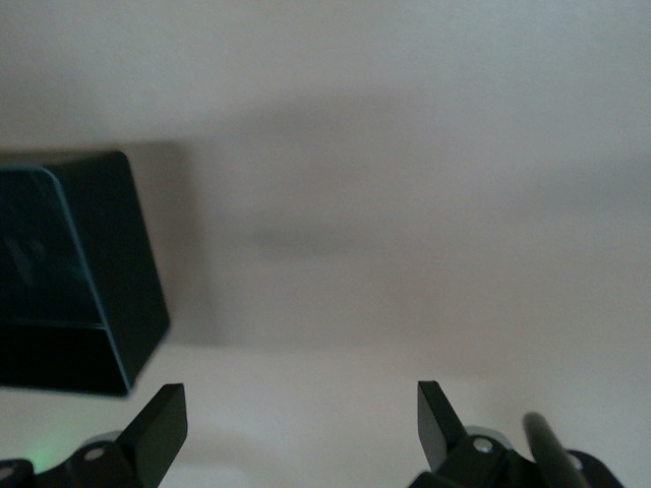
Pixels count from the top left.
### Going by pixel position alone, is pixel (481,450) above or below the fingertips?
below

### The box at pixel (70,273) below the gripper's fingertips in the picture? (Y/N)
N

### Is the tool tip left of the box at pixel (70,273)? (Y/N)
N

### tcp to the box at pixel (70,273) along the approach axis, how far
roughly 274mm

